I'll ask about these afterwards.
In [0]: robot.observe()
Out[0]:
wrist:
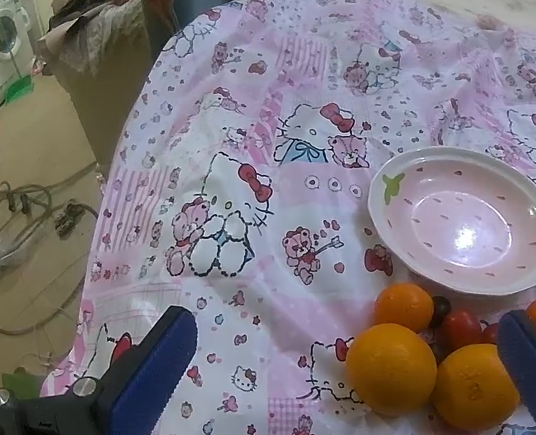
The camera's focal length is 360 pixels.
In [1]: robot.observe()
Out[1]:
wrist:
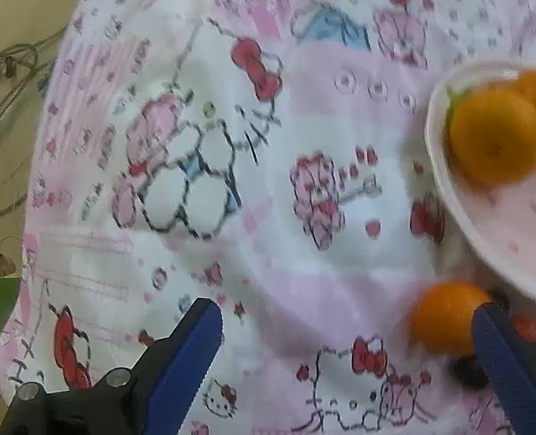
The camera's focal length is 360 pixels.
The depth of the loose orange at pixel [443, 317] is 15 centimetres.
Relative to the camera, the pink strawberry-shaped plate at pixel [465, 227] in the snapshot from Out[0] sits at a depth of 31 centimetres.
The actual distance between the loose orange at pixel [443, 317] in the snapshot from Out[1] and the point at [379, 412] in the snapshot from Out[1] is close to 6 centimetres.
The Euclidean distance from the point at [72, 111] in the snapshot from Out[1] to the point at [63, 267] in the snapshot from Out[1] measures 12 centimetres.
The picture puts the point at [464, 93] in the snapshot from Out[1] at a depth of 21 centimetres.
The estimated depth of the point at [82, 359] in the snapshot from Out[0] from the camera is 28 centimetres.
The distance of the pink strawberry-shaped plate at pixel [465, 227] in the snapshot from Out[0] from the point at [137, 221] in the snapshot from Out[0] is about 33 centimetres.
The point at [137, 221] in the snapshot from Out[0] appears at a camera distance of 36 centimetres.
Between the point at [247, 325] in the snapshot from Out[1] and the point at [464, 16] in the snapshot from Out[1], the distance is 29 centimetres.
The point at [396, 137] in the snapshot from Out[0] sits 39 centimetres from the camera.
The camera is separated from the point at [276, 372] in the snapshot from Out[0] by 23 centimetres.
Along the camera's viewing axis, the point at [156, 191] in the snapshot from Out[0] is 38 centimetres out.
